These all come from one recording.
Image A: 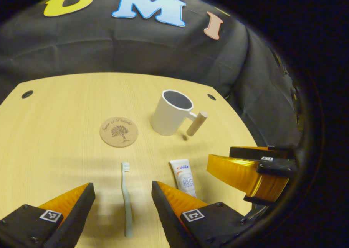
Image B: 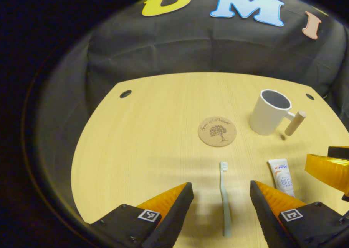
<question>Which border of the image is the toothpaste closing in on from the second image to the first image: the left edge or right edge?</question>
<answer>left edge</answer>
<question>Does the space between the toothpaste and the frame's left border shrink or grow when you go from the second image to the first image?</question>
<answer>shrink</answer>
